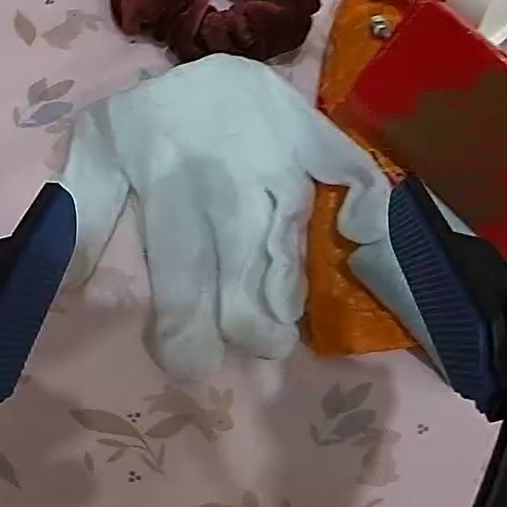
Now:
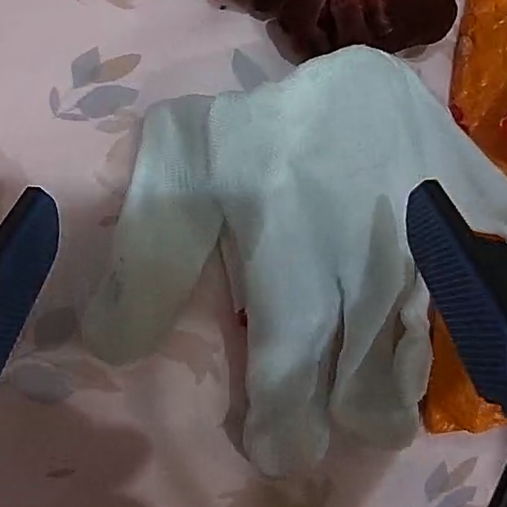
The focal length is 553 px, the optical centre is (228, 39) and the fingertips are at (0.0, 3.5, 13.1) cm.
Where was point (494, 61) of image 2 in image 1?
[349, 57]
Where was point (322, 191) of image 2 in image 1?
[192, 157]
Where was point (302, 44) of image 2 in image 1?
[186, 59]
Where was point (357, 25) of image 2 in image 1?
[223, 41]
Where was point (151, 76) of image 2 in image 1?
[83, 93]
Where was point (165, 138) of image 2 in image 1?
[87, 131]
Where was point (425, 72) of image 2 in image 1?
[295, 72]
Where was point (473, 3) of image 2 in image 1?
[339, 15]
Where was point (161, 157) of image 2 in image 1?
[85, 144]
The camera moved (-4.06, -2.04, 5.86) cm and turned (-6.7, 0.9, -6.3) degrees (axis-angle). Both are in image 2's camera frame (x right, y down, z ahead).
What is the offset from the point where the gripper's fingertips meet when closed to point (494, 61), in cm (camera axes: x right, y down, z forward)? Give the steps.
Match in image 1: (349, 57)
Lens distortion: too large to triangulate
Depth by eye: about 16.6 cm
Right of the camera: about 8.7 cm
Down from the camera: about 0.7 cm
Offset = (right, down, depth) - fingertips = (8.7, 0.7, 16.6) - (0.0, 3.5, 13.1) = (8.7, -2.8, 3.5) cm
Between the fingers? no
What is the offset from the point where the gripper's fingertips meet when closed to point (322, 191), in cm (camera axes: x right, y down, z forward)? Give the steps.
Match in image 1: (192, 157)
Lens distortion: small
With the camera's turn undone = (192, 157) rotated by (6.7, -0.9, 6.3) degrees = (175, 86)
Disparity in x = 175 - 322 = -147 px
Pixels from centre = 175 - 228 = -53 px
Depth = (focal length * move right - pixels from centre * move ahead) / disparity = (553 * (-4.06) - (-53) * 5.86) / (-147) = (-2245.18 - (-310.58)) / (-147) = -1934.6 / (-147) = 13.2 cm
Right of the camera: about 2.3 cm
Down from the camera: about 3.8 cm
Offset = (right, down, depth) - fingertips = (2.3, 3.8, 13.2) - (0.0, 3.5, 13.1) = (2.3, 0.3, 0.1) cm
Between the fingers? maybe
